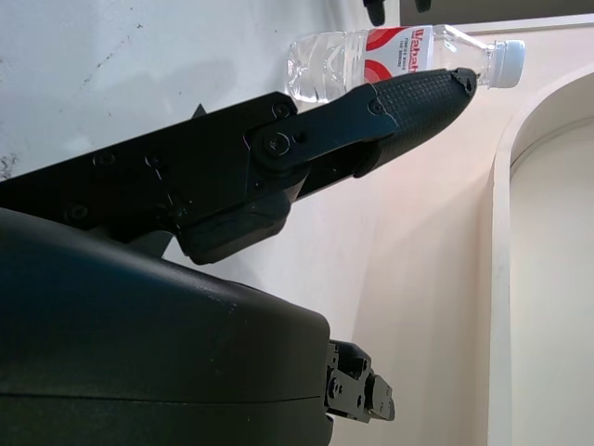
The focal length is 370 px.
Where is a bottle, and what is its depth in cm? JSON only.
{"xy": [329, 64], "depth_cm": 28.4}
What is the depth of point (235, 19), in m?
0.227
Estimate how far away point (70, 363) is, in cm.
4.9
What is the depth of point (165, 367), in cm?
6.0
